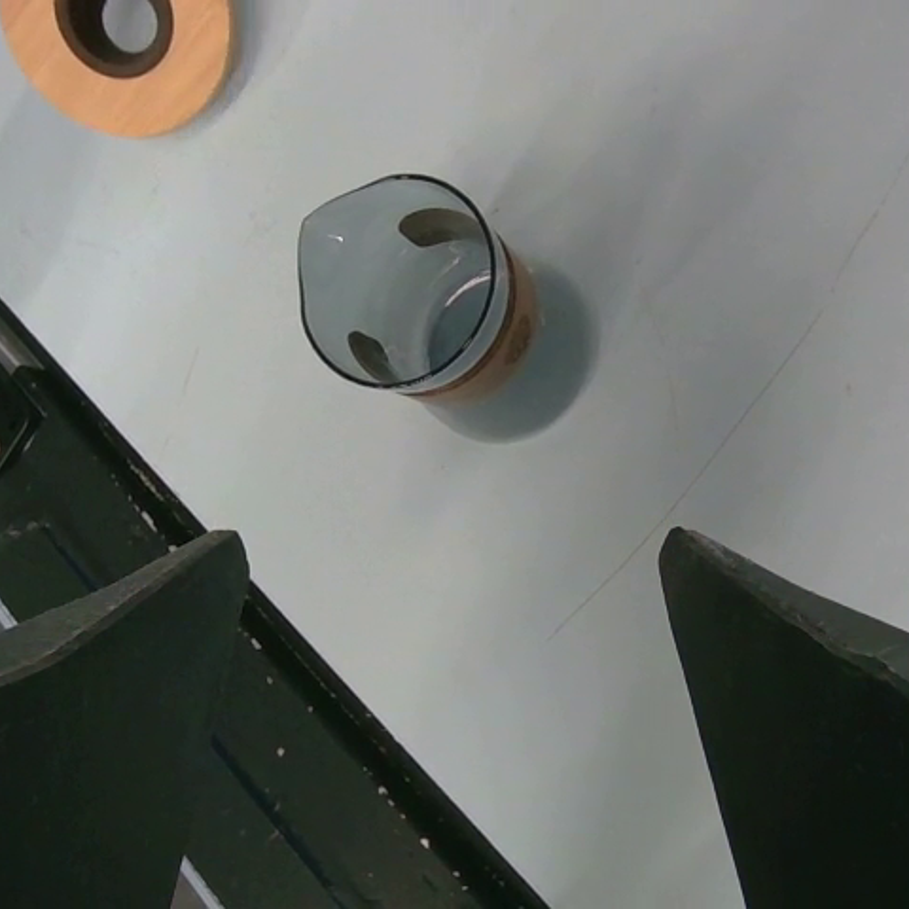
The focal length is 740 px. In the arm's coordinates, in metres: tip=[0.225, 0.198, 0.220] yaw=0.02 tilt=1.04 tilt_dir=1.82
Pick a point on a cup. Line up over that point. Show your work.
Cup: at (417, 298)
Spot straight below the gripper: (617, 542)
Error right in the image ≈ -0.072 m
Error up in the image ≈ 0.105 m
Image right, in the arm's axes = (cos(yaw), sin(yaw)) = (cos(0.02), sin(0.02)) = (1.000, 0.020)
Image up, in the arm's axes = (-sin(yaw), cos(yaw)) = (-0.020, 1.000)
Move = error right * image right + error up * image up = -0.072 * (1.000, 0.020) + 0.105 * (-0.020, 1.000) = (-0.074, 0.104) m
New position = tip + move = (0.225, 0.198) + (-0.074, 0.104) = (0.151, 0.302) m
Length of the move = sqrt((-0.074)^2 + 0.104^2) = 0.128 m
Lined up before moving (within 0.02 m)? 0.128 >= 0.02, so no
